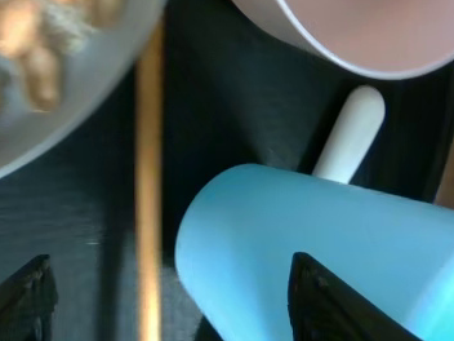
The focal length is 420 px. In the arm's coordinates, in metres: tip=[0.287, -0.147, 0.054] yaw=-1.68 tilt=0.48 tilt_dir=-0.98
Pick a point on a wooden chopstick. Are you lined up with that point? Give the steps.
Wooden chopstick: pixel (146, 180)
Spot straight below the gripper: (107, 195)
Gap right in the picture ≈ 0.011 m
Gap up in the picture ≈ 0.007 m
Picture right, in the arm's axes = (cos(yaw), sin(yaw)) = (cos(-1.68), sin(-1.68)) = (-0.109, -0.994)
Picture up, in the arm's axes = (-sin(yaw), cos(yaw)) = (0.994, -0.109)
Move = gap right × picture right + gap up × picture up = 0.011 × (-0.109, -0.994) + 0.007 × (0.994, -0.109) = (0.006, -0.012) m
Goal = tip + move = (0.287, -0.147) + (0.006, -0.012) = (0.293, -0.159) m
Distance to move = √(0.006² + (-0.012)²) = 0.013 m
Lined up (within 0.02 m)? 0.013 < 0.02, so yes
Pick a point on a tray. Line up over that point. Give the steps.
Tray: pixel (174, 315)
Spot straight below the gripper: (107, 195)
Gap right in the picture ≈ 0.027 m
Gap up in the picture ≈ -0.055 m
Picture right, in the arm's axes = (cos(yaw), sin(yaw)) = (cos(-1.68), sin(-1.68)) = (-0.109, -0.994)
Picture up, in the arm's axes = (-sin(yaw), cos(yaw)) = (0.994, -0.109)
Move = gap right × picture right + gap up × picture up = 0.027 × (-0.109, -0.994) + (-0.055) × (0.994, -0.109) = (-0.058, -0.021) m
Goal = tip + move = (0.287, -0.147) + (-0.058, -0.021) = (0.229, -0.168) m
Distance to move = √((-0.058)² + (-0.021)²) = 0.062 m
Lined up to begin with (within 0.02 m)? 0.062 ≥ 0.02, so no
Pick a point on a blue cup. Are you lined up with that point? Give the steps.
Blue cup: pixel (342, 257)
Spot straight below the gripper: (107, 195)
Gap right in the picture ≈ 0.041 m
Gap up in the picture ≈ 0.000 m
Picture right, in the arm's axes = (cos(yaw), sin(yaw)) = (cos(-1.68), sin(-1.68)) = (-0.109, -0.994)
Picture up, in the arm's axes = (-sin(yaw), cos(yaw)) = (0.994, -0.109)
Move = gap right × picture right + gap up × picture up = 0.041 × (-0.109, -0.994) + 0.000 × (0.994, -0.109) = (-0.004, -0.041) m
Goal = tip + move = (0.287, -0.147) + (-0.004, -0.041) = (0.283, -0.188) m
Distance to move = √((-0.004)² + (-0.041)²) = 0.041 m
Lined up (within 0.02 m)? 0.041 ≥ 0.02, so no
